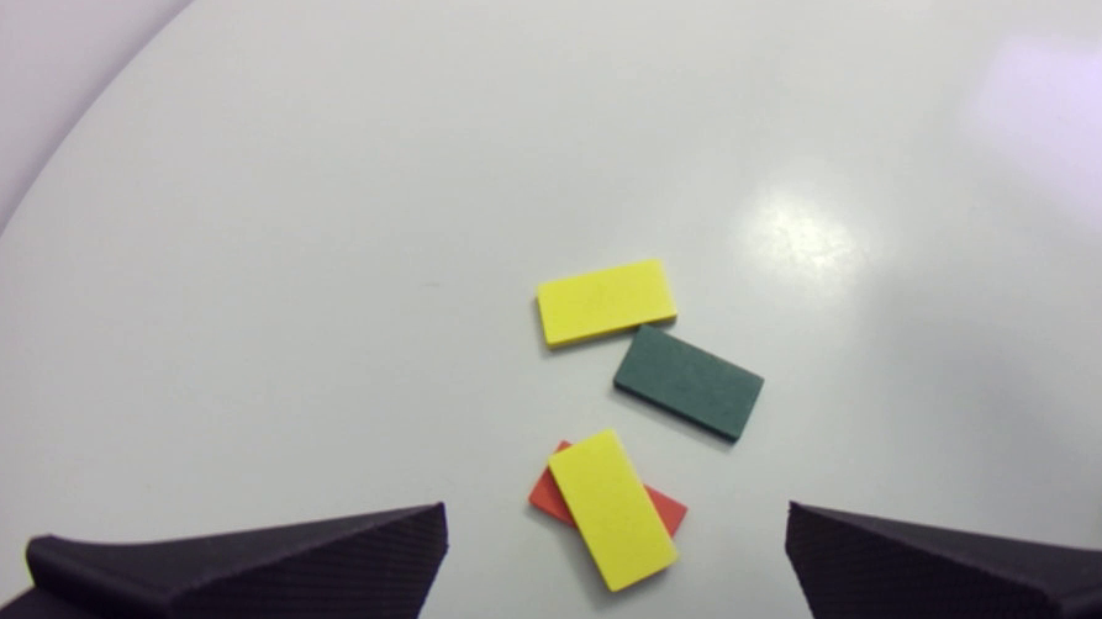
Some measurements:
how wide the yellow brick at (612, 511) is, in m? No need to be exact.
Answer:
0.02 metres
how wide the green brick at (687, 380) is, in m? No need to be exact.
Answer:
0.02 metres
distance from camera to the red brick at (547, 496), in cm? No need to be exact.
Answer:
16 centimetres
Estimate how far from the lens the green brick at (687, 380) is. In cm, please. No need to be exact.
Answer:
17 centimetres
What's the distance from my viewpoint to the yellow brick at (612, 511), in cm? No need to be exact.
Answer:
15 centimetres
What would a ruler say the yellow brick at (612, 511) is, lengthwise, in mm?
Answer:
42 millimetres
